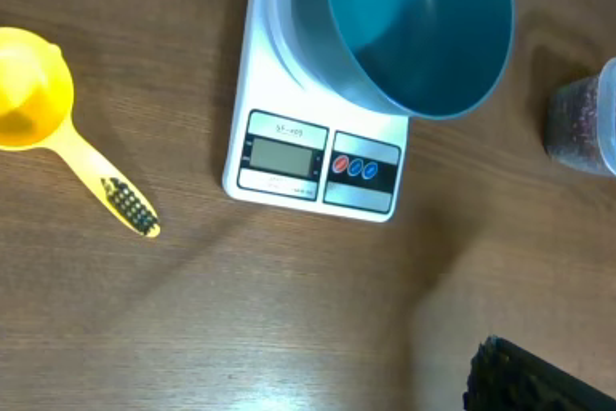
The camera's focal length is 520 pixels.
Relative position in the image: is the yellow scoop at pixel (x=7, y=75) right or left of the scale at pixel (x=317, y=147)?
left
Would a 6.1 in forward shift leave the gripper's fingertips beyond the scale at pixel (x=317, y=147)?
no
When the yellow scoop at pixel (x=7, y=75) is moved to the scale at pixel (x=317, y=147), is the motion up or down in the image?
down
